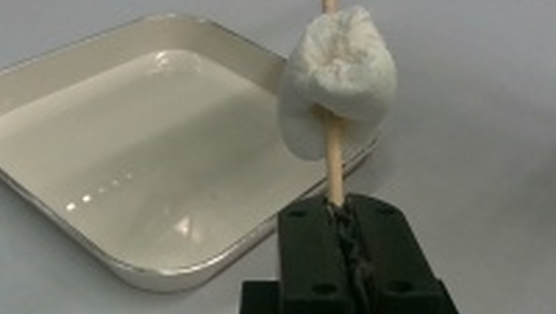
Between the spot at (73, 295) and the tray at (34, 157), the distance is 8.0 cm.
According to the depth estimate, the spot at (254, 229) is 22.7 cm from the camera.
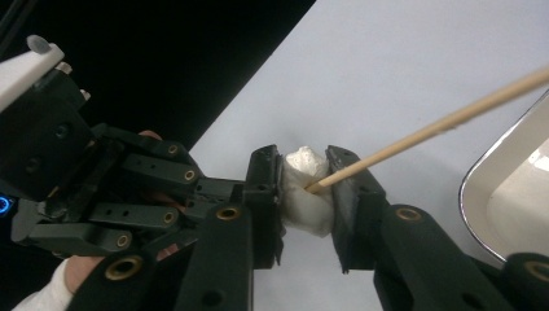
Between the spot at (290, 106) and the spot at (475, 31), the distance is 17.2 cm.
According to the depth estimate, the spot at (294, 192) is 9.1 cm from the camera.
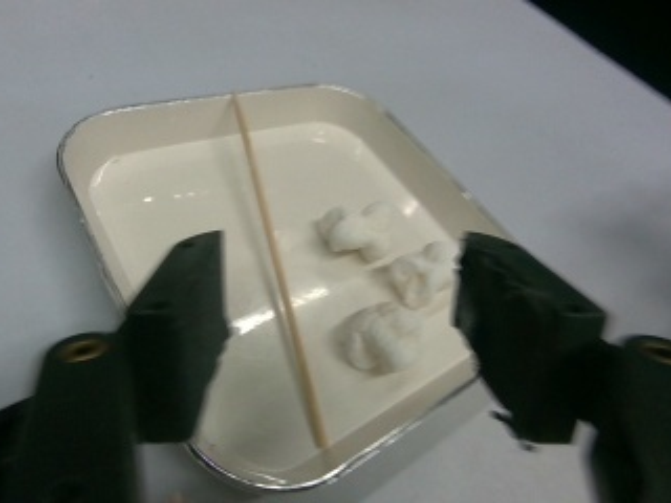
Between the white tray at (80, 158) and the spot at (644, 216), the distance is 30.2 cm.
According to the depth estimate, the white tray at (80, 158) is 15.8 cm from the camera.
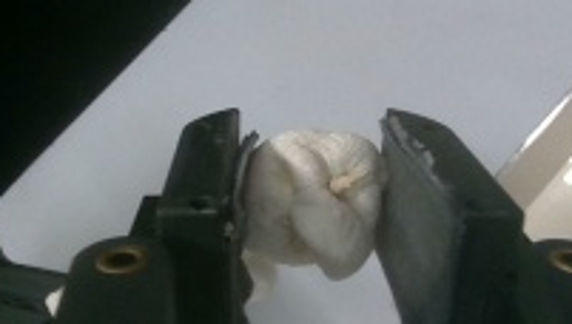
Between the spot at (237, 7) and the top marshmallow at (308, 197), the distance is 35.5 cm.
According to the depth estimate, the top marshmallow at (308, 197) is 10.0 cm from the camera.
